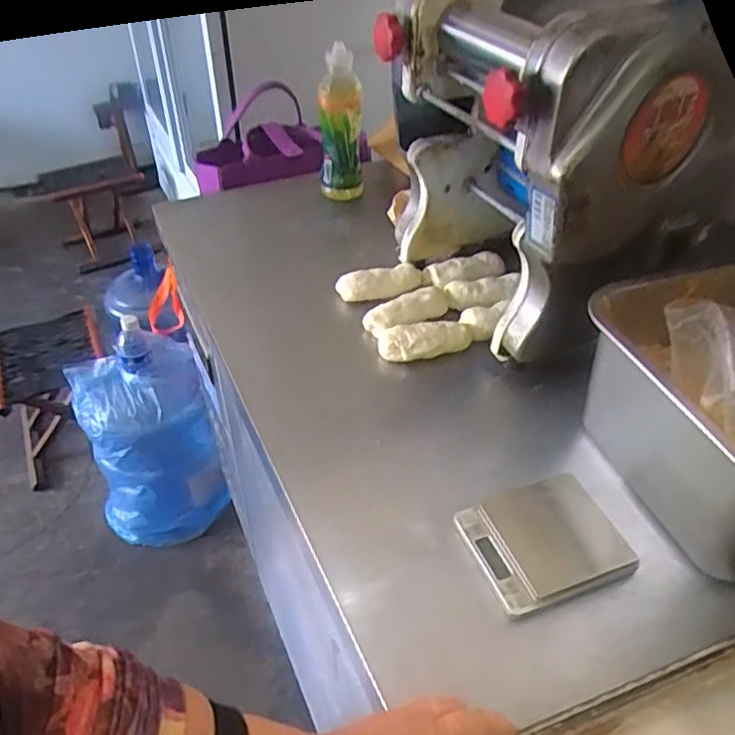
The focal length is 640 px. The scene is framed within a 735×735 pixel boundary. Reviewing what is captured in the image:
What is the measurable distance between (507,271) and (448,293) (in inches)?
4.55

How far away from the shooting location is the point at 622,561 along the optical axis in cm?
53.6

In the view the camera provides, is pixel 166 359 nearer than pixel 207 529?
Yes

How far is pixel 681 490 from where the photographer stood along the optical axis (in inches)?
21.73

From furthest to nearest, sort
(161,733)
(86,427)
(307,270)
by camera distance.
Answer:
(86,427) → (307,270) → (161,733)

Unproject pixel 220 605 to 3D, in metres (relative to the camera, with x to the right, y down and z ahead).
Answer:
(-0.309, 0.498, 1.344)

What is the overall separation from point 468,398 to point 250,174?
0.706 metres

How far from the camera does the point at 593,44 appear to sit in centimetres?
50.4

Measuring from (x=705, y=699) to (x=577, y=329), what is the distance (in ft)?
1.279

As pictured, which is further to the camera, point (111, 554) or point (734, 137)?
point (111, 554)

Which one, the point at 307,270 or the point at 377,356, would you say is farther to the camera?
the point at 307,270

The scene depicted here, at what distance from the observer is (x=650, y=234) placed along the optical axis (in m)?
0.656

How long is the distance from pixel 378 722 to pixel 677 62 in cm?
54.9

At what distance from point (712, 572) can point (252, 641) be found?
97.7 centimetres

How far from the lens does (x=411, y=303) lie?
0.799m

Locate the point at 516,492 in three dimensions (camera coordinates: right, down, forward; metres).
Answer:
(0.139, 0.116, 0.596)

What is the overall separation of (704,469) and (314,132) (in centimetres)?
117.3

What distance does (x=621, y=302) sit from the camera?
61.0 cm

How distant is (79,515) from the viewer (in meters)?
1.457

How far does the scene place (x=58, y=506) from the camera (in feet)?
4.853

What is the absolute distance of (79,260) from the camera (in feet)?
7.689

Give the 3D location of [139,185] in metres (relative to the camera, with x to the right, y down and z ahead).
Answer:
(-0.801, -0.641, 2.258)

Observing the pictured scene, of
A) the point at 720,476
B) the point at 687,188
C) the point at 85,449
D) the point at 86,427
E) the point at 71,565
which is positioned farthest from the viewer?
the point at 85,449
